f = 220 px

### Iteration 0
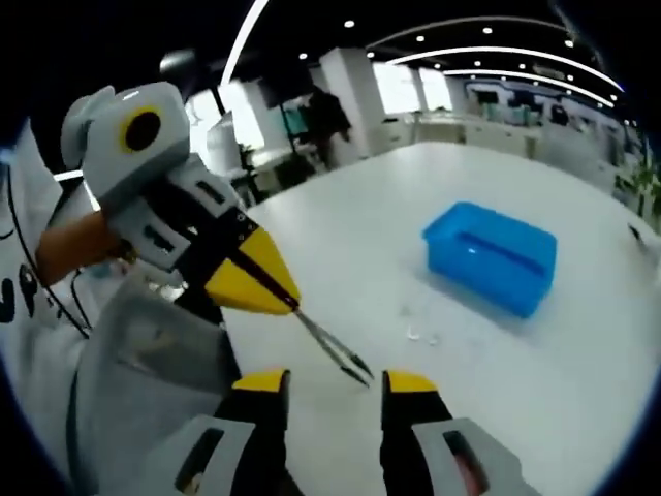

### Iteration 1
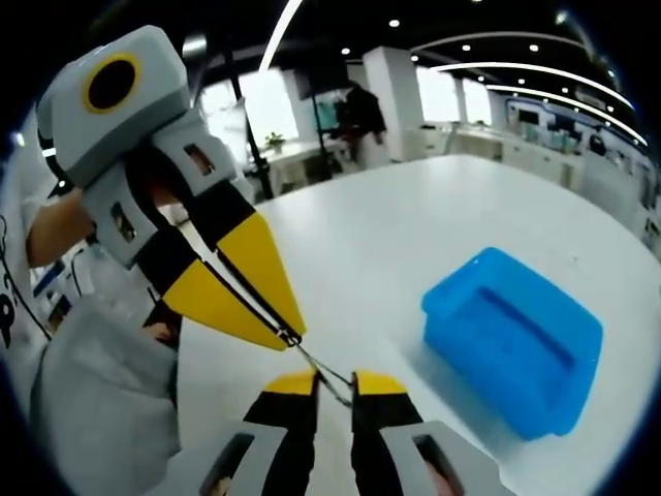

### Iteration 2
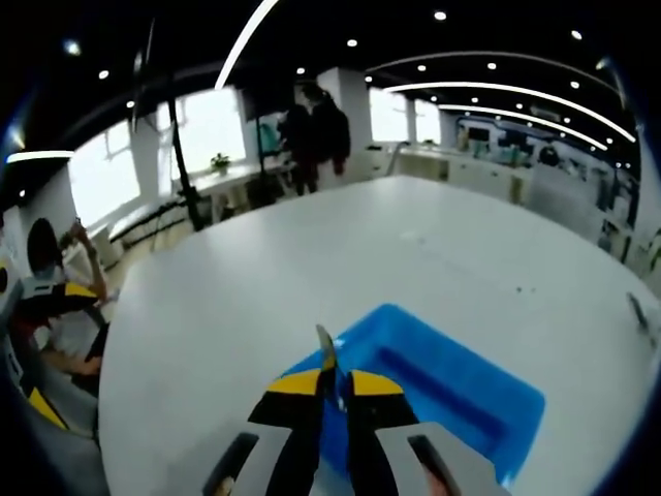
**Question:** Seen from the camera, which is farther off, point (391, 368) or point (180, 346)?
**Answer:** Point (180, 346)

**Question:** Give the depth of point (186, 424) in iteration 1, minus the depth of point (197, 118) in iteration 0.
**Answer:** -258.8 centimetres

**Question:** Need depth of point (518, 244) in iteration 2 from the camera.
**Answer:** 35.5 centimetres

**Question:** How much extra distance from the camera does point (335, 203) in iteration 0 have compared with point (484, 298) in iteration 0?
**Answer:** 31.8 centimetres

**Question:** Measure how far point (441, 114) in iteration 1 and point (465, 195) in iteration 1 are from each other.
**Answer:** 489.5 centimetres

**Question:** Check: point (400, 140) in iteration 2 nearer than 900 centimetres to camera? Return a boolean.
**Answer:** True

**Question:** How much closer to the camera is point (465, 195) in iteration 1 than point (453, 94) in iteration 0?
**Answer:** 311.3 centimetres

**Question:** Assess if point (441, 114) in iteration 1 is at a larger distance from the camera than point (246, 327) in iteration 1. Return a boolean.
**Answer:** True

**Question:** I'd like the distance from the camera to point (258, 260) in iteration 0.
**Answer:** 11.3 centimetres

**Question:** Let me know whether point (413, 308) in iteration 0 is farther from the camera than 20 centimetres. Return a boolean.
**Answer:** True

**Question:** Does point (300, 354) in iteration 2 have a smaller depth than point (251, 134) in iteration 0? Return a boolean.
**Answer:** True

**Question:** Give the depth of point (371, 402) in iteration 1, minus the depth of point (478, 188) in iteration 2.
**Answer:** -182.2 centimetres

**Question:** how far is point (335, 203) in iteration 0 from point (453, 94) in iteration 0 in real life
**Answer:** 577.0 centimetres

